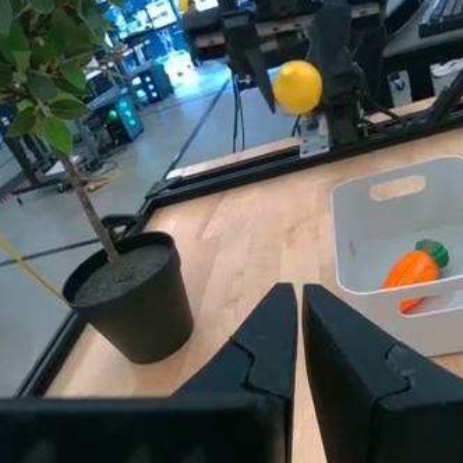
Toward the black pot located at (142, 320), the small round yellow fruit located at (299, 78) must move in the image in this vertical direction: down.
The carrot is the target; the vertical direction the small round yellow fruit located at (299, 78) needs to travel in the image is down.
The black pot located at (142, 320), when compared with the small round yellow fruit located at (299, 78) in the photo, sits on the left.
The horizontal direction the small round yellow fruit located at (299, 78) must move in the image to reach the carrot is right.
